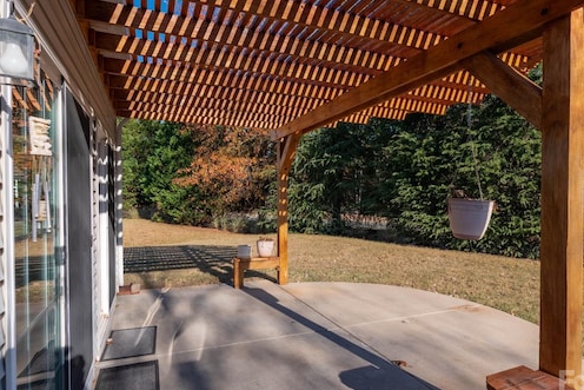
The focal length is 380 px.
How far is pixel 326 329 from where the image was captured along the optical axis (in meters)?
3.86

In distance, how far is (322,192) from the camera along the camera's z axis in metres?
12.4

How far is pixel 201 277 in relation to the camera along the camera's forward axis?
20.2 feet

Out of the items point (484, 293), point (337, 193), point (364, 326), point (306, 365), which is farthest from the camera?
point (337, 193)

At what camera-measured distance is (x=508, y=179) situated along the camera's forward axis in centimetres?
810

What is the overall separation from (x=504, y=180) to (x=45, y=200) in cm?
862

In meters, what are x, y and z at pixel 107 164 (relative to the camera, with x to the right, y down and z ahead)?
(-2.19, -0.37, 4.55)

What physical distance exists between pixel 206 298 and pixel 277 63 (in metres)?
3.11

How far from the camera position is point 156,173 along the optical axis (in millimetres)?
16543

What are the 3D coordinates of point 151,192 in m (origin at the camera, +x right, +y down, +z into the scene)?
(-6.45, -0.12, 17.51)

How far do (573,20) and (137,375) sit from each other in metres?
3.53

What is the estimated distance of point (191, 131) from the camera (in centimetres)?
1559

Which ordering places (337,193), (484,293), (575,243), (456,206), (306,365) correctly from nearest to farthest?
(575,243), (456,206), (306,365), (484,293), (337,193)

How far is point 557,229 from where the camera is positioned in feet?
5.66

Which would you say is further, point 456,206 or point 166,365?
point 166,365

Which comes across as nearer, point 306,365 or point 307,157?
point 306,365

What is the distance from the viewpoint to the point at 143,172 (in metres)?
18.1

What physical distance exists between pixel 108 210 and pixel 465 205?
4.02m

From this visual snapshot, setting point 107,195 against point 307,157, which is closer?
point 107,195

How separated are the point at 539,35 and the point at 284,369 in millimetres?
2817

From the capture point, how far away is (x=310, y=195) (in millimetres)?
12606

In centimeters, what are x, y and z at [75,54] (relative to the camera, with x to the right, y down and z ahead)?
(-136, -88, 239)

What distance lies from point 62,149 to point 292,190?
35.4 ft
